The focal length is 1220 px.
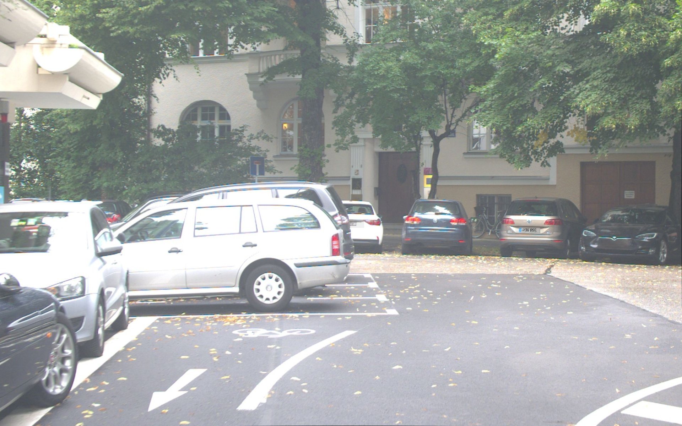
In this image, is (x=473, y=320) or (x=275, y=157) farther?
(x=275, y=157)

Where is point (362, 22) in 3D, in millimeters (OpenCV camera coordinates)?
(838, -6515, 42754)

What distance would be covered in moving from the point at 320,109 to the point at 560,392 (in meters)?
28.3

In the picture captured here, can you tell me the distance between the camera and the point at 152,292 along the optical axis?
15.5 m

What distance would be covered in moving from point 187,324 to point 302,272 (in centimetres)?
159

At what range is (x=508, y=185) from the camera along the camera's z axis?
40.8 metres

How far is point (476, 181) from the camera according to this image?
136ft

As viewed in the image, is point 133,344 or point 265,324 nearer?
point 133,344

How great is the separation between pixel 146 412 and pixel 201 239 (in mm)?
7285

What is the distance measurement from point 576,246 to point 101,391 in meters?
22.4

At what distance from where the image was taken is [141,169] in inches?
1534

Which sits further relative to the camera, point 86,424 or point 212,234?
point 212,234

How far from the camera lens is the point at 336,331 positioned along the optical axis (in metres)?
13.3

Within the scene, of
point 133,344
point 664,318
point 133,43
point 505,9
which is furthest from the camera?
point 133,43

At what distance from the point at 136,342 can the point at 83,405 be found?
152 inches

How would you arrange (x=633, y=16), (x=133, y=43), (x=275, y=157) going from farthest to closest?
(x=275, y=157), (x=133, y=43), (x=633, y=16)

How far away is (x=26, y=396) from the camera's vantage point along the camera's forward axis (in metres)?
7.45

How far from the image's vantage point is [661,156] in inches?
1514

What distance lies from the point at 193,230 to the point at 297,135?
1172 inches

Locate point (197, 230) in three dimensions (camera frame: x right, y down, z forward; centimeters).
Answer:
(-180, 28, 1556)

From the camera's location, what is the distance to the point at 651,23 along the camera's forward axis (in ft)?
86.0

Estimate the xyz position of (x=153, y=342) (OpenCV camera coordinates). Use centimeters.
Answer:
(-190, 136, 1249)

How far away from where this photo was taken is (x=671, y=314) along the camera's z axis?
50.8ft
